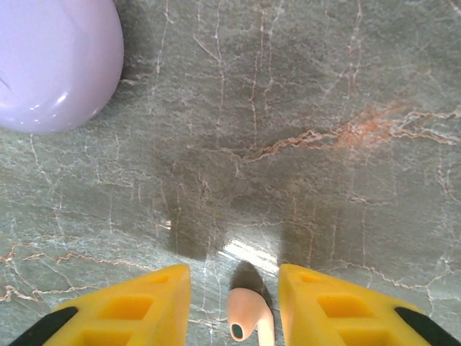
Input: If the two objects were actually the same size, which would look bigger in the image, the lilac rounded shell at pixel (50, 58) or the earbud at pixel (246, 317)?
Output: the lilac rounded shell
Input: If I drag the lilac rounded shell at pixel (50, 58) straight away from the earbud at pixel (246, 317), which way does it move in the image, left or right?
Output: left
Input: If a tape measure were stretched from the earbud at pixel (246, 317) to the lilac rounded shell at pixel (50, 58), which way would it unroll in the image, left or right?
Output: left
